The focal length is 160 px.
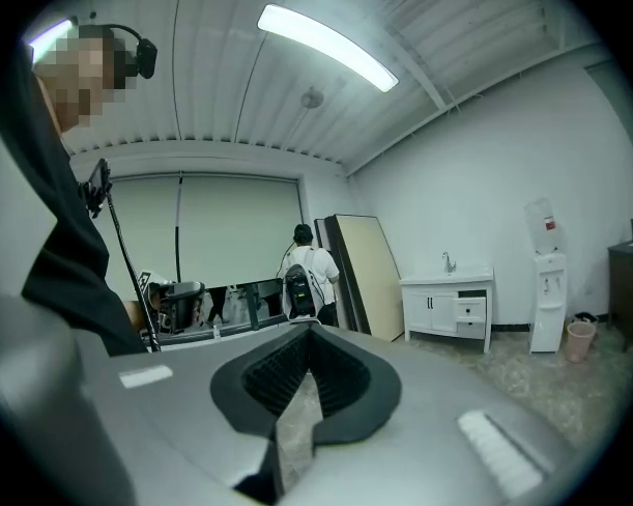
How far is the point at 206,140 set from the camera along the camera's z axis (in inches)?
61.15

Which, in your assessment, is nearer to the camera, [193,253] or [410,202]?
[193,253]

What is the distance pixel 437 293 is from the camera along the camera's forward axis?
143.6 centimetres

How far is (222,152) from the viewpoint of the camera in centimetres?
168.4

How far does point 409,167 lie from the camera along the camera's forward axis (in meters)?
1.948

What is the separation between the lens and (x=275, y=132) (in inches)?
68.82

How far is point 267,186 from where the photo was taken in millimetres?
2286

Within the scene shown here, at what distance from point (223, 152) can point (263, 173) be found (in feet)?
2.220

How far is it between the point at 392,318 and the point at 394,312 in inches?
3.96

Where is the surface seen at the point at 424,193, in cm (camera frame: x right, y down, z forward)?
(149.7, -81.4, 184.7)

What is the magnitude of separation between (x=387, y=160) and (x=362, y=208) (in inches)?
38.35

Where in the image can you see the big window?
[235,228]

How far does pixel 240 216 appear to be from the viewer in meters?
2.009

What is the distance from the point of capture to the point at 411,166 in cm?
191.8

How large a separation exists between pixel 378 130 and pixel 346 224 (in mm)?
1568

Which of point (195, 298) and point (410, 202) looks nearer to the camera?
point (195, 298)

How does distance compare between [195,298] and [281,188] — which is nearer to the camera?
[195,298]

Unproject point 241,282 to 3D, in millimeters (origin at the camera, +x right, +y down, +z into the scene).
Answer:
(-968, 389, 1907)
